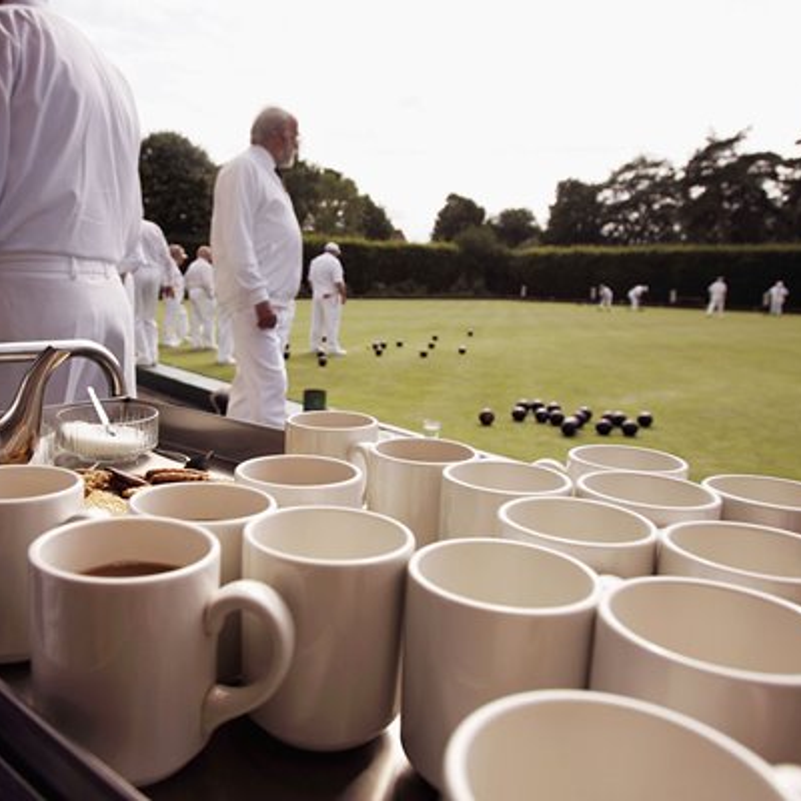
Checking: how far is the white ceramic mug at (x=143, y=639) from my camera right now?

roughly 36.9 centimeters

